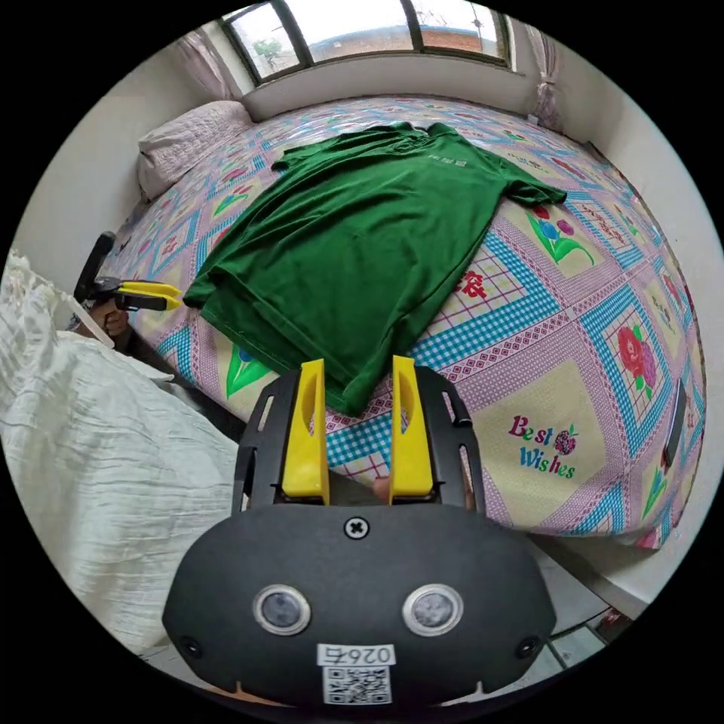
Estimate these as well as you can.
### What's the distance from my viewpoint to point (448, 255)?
24.1 centimetres

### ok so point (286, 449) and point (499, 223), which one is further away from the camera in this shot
point (499, 223)

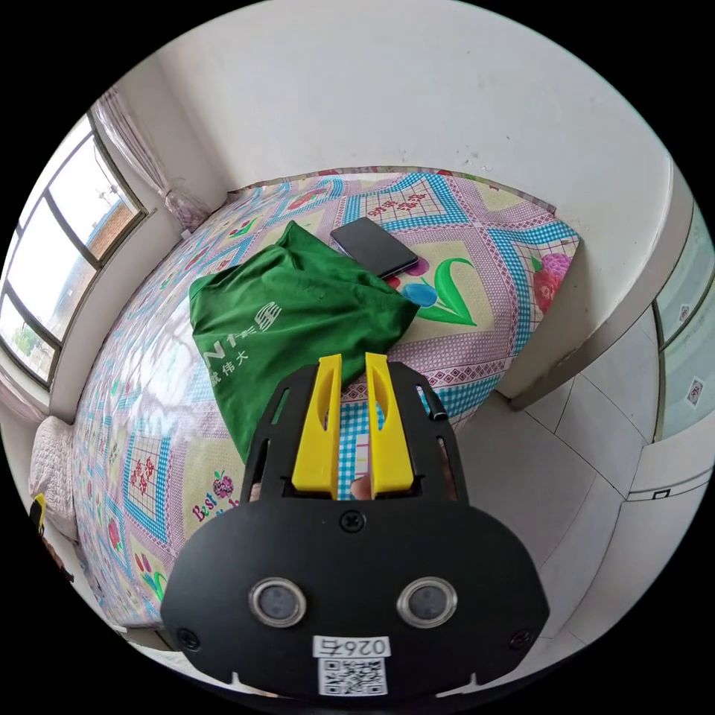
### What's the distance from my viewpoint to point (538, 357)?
46.1 centimetres

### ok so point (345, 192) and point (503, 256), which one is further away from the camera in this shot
point (345, 192)

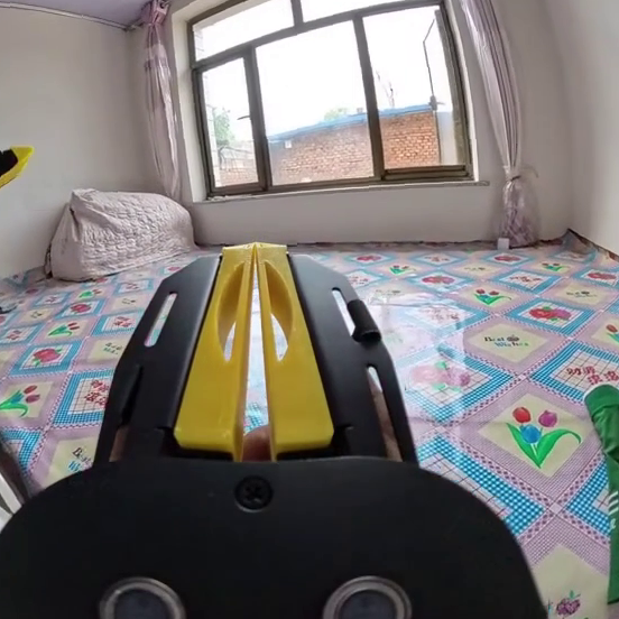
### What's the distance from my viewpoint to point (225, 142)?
214.6 centimetres

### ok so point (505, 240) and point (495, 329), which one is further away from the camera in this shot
point (505, 240)

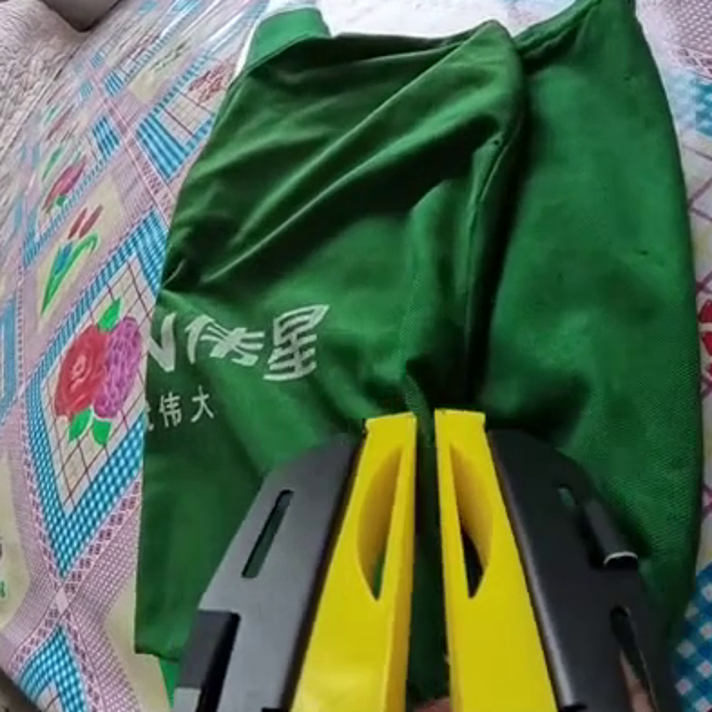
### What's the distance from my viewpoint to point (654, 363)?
14.1 centimetres

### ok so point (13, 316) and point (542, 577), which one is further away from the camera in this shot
point (13, 316)

